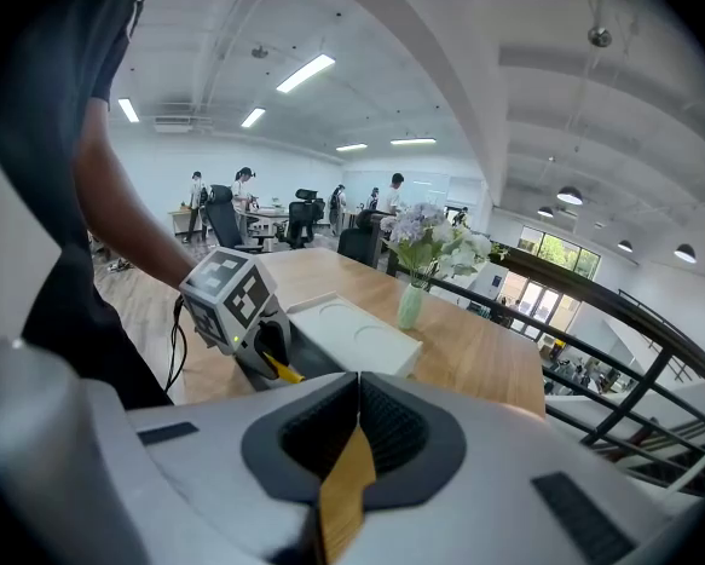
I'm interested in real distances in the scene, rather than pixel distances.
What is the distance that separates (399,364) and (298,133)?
6.171 meters

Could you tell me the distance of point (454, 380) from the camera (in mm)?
332

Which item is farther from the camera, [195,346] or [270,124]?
[270,124]

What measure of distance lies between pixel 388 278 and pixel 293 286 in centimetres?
42.2

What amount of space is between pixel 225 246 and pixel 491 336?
186.7cm

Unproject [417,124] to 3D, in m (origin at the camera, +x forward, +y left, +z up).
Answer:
(3.416, -1.542, 3.817)

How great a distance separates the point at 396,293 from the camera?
0.691 m

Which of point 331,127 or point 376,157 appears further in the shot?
point 376,157

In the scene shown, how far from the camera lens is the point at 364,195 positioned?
5.217 m

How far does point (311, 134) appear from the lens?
14.822ft

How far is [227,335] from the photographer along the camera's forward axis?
0.159 metres

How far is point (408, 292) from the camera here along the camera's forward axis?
1.476ft

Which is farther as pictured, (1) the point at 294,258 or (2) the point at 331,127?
(2) the point at 331,127

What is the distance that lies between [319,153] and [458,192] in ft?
13.842

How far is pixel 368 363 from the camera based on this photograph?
27.3cm

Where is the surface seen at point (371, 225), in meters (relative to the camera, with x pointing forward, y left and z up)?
(1.090, -0.118, 0.350)

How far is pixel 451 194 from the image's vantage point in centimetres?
401.8

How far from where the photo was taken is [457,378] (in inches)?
13.27

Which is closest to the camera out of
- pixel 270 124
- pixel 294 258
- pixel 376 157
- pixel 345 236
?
pixel 294 258

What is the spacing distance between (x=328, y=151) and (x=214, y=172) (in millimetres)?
3387

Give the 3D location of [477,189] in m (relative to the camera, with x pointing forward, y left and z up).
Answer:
(3.604, -3.001, 2.262)

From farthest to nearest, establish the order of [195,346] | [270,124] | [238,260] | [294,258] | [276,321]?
1. [270,124]
2. [294,258]
3. [195,346]
4. [276,321]
5. [238,260]

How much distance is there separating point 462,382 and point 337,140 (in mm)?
6676
